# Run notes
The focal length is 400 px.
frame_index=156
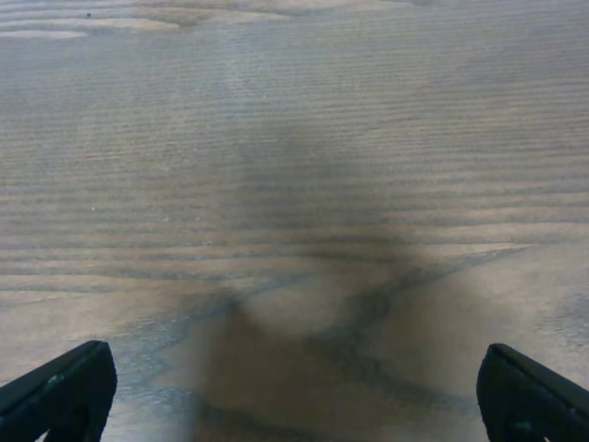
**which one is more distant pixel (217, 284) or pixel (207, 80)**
pixel (207, 80)

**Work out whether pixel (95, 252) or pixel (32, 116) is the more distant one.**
pixel (32, 116)

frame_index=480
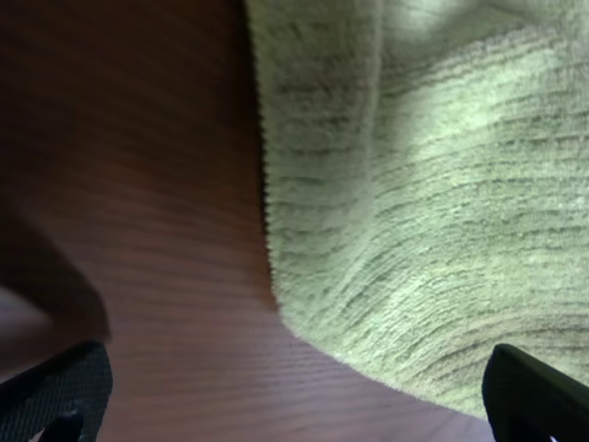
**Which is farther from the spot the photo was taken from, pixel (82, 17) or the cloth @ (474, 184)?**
the cloth @ (474, 184)

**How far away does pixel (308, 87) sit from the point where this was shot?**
111mm

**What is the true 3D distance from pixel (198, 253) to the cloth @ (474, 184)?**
106mm

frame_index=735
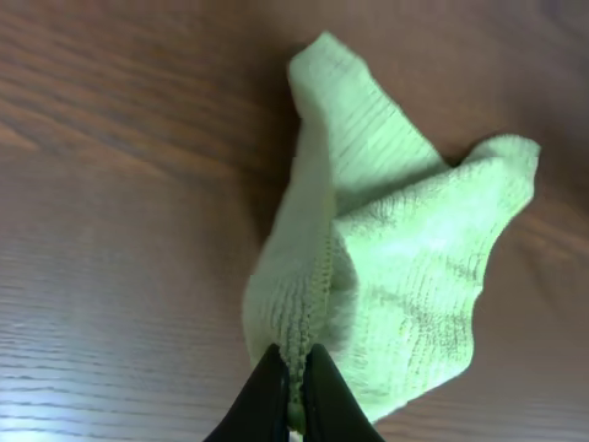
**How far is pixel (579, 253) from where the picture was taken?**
374mm

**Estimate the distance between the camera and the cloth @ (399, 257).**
281mm

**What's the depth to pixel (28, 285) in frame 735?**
220mm

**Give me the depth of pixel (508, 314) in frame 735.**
337mm

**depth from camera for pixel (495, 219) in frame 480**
159mm

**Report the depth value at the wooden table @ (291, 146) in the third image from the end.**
218mm

